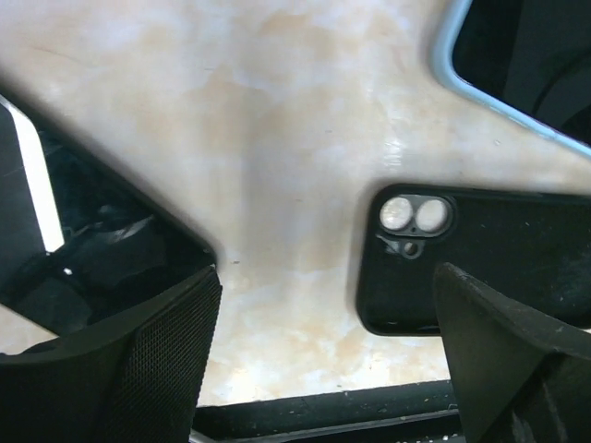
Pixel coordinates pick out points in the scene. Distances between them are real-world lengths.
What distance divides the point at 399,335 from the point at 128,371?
0.482 feet

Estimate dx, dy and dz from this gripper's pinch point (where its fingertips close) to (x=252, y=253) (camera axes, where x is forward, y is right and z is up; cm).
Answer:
(3.5, -3.2, 0.5)

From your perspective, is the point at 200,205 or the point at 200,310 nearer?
the point at 200,310

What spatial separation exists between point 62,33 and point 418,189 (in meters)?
0.15

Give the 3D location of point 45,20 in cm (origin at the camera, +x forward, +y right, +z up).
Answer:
(14.9, -8.9, 7.2)

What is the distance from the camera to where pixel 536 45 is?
16.0cm

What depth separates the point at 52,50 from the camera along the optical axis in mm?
152

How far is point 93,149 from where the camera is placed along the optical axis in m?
0.16

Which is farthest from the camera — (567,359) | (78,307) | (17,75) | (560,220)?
(560,220)

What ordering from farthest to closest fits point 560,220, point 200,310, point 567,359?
1. point 560,220
2. point 200,310
3. point 567,359

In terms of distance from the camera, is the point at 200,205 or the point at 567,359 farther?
the point at 200,205

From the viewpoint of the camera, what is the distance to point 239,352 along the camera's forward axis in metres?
0.20

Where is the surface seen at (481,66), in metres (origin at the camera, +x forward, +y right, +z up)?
(0.159, 0.077, 0.064)

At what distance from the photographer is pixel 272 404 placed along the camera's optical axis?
0.690ft

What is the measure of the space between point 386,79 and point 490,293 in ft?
0.33

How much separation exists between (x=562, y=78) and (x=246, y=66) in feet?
0.45

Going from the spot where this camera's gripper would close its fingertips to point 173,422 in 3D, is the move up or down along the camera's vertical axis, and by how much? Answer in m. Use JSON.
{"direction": "down", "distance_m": 0.033}

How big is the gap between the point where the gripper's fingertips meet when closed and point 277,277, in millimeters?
46

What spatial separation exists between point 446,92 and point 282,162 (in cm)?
8.0

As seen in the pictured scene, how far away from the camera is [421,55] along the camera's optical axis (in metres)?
0.17

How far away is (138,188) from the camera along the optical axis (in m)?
0.17

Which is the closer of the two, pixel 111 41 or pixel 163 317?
pixel 163 317

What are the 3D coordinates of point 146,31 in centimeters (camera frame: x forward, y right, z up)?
(15.3, -5.6, 7.1)

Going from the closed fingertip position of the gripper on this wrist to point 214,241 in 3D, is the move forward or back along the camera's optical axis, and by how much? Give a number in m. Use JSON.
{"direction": "forward", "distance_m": 0.031}

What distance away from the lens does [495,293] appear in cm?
11.3

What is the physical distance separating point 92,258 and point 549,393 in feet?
0.53

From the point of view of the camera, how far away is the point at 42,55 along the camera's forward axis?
152mm
